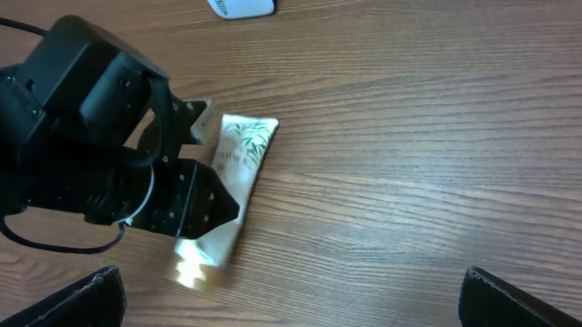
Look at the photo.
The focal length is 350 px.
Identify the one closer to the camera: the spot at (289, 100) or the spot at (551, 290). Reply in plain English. The spot at (551, 290) is nearer the lens.
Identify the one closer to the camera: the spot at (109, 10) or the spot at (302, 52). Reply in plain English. The spot at (302, 52) is nearer the lens.
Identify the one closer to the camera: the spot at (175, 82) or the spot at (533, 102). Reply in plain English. The spot at (533, 102) is nearer the lens.
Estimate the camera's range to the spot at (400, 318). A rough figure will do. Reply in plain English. Depth: 35 centimetres.
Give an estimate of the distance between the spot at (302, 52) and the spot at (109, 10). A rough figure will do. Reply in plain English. About 37 centimetres apart.
